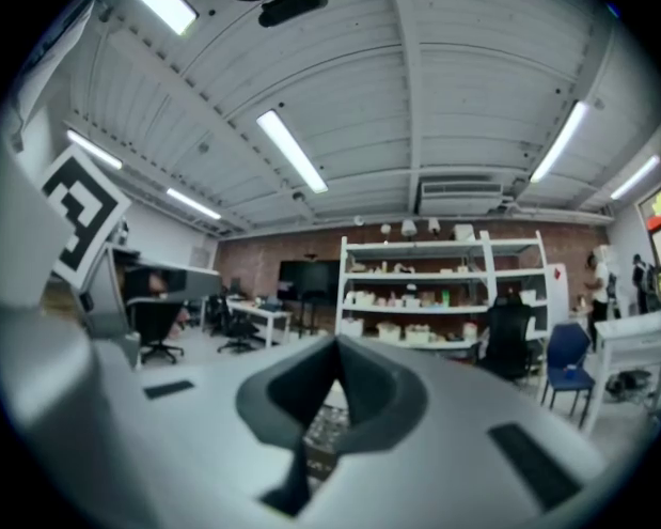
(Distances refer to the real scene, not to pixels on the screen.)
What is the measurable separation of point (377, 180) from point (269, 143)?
1648mm

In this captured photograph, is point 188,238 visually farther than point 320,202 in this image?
Yes

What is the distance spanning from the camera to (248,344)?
2553 mm

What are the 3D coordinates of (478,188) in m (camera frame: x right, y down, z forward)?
(2.111, -1.059, 1.631)

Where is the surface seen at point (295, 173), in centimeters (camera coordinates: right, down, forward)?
(-56.1, -142.0, 227.7)

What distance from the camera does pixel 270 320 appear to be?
99.22 inches

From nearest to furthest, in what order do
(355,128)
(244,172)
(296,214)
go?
(355,128), (244,172), (296,214)

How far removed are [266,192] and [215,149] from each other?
121.1 cm

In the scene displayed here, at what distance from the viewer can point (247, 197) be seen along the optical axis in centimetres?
294.2

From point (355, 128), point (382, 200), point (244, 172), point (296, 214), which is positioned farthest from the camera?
point (296, 214)

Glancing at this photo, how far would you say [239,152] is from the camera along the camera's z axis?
1.666 meters

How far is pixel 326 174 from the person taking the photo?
226.3cm

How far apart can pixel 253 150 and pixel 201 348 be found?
3.163m

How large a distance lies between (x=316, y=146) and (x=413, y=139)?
1.168 meters

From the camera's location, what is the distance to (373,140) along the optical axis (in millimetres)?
1575

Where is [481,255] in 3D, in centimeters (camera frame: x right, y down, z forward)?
(247.8, -11.3, 204.8)

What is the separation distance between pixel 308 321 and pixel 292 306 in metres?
0.465

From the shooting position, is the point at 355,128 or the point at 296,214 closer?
the point at 355,128

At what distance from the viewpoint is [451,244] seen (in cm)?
176.6

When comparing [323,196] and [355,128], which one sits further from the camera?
[323,196]

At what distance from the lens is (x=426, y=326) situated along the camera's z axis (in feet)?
5.692

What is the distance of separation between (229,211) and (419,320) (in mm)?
4616

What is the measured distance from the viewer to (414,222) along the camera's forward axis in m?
2.648
